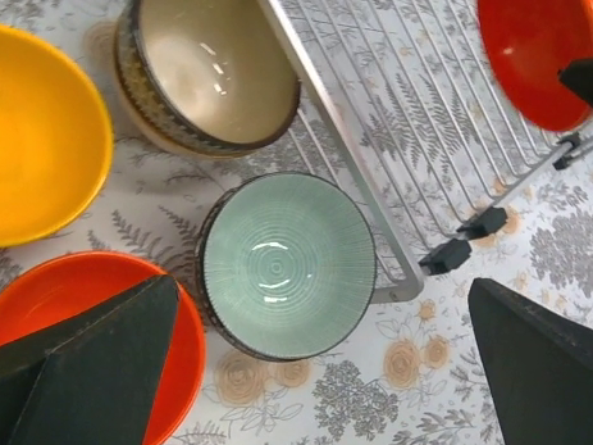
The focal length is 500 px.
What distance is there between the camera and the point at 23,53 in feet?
0.871

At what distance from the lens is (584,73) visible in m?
0.226

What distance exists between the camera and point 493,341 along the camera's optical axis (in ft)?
0.413

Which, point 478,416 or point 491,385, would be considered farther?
point 478,416

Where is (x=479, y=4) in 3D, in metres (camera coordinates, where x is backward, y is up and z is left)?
(-0.297, 0.131, -0.111)

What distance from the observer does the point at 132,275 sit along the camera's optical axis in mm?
278

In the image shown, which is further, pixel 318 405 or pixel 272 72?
pixel 318 405

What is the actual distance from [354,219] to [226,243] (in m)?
0.083

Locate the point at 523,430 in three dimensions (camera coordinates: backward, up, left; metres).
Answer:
(-0.107, -0.046, -0.050)

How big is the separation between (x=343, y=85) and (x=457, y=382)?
286 millimetres

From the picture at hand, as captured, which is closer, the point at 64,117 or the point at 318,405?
the point at 64,117

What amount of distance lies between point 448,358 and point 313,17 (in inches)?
12.76

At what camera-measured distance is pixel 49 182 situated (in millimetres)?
277

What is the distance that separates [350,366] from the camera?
0.397m

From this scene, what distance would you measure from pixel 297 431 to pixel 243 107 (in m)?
0.233

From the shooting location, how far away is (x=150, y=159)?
0.343 m

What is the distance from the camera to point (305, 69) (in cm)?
29.7

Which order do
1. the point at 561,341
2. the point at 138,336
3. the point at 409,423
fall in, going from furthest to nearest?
the point at 409,423, the point at 138,336, the point at 561,341

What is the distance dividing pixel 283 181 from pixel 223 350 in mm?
127

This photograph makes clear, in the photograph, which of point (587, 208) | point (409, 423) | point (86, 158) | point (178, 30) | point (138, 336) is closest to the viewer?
point (138, 336)

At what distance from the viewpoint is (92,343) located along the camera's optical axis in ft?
0.327

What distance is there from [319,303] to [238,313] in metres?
0.056

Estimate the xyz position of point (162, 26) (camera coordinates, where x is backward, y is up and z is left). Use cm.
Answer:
(-30.1, 11.5, 7.9)
